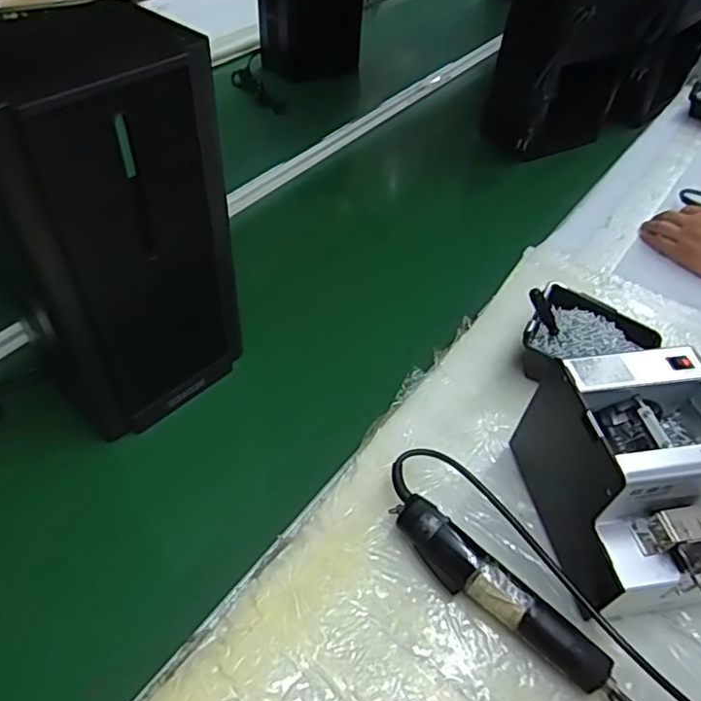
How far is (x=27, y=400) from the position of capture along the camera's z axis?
69.6 cm

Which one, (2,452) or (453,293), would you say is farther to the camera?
(453,293)

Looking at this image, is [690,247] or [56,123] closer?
[56,123]

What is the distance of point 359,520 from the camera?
532mm

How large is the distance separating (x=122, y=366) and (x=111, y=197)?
0.18 metres

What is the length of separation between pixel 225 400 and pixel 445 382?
0.32 m

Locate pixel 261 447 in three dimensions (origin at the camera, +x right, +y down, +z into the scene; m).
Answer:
(-0.126, 0.137, 0.787)

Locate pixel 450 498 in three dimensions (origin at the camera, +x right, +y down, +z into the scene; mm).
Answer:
(97, 145, 556)

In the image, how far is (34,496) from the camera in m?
0.70

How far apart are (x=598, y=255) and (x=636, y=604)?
0.51 metres

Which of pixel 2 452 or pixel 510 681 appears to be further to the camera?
pixel 2 452

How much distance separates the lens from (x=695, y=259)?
0.83 m

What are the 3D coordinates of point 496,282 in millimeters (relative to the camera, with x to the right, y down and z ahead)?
(198, -91, 800)

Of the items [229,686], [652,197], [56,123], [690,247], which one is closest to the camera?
[56,123]

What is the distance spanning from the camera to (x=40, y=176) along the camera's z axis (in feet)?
1.31

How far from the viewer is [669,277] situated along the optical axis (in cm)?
81.2

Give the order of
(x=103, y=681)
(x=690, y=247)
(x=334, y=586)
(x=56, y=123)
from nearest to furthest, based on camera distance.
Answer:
1. (x=56, y=123)
2. (x=334, y=586)
3. (x=103, y=681)
4. (x=690, y=247)

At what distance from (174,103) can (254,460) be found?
48.6 cm

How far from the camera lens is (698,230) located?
0.82 meters

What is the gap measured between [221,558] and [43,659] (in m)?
0.24

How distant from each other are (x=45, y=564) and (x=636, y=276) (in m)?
0.87

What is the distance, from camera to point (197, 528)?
769 millimetres

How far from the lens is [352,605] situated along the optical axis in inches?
18.79
